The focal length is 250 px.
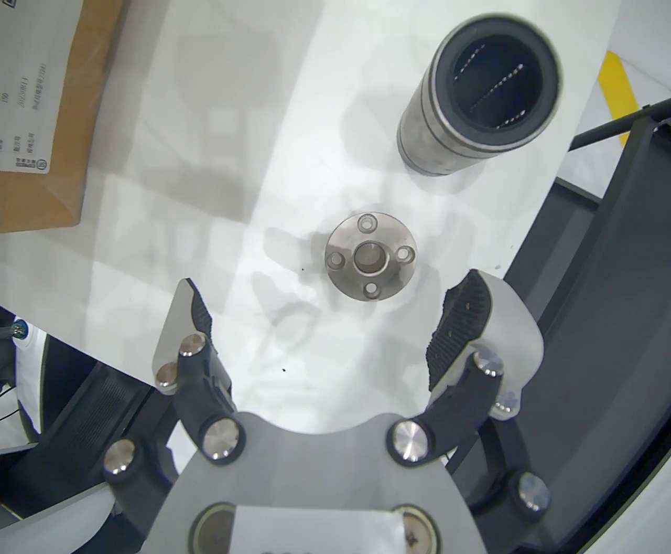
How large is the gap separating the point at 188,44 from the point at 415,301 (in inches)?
9.30

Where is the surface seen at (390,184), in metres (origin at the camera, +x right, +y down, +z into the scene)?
(0.041, -0.054, 0.164)

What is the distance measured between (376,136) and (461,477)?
0.557m

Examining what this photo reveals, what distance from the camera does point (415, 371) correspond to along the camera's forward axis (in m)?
0.190

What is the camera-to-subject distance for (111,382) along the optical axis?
22.98 inches

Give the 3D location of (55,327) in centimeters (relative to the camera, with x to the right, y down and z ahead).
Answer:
(-25.8, 5.8, 22.0)

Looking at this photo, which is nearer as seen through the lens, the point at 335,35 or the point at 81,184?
the point at 335,35

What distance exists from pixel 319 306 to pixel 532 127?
0.154 metres

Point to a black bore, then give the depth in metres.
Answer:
(477, 96), 0.120 metres

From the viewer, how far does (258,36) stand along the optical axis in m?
0.153

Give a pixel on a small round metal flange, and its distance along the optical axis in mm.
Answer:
[370,255], 156 mm

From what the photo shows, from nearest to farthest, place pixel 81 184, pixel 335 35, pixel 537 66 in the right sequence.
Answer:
pixel 537 66 → pixel 335 35 → pixel 81 184

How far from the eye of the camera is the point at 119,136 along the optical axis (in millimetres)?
176

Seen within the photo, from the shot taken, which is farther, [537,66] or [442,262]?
[442,262]

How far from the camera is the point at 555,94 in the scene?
85 mm

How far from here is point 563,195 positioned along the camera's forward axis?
66.5 centimetres

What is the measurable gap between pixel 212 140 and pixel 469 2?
18.6 cm

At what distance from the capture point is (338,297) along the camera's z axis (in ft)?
0.606

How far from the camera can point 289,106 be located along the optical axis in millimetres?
161
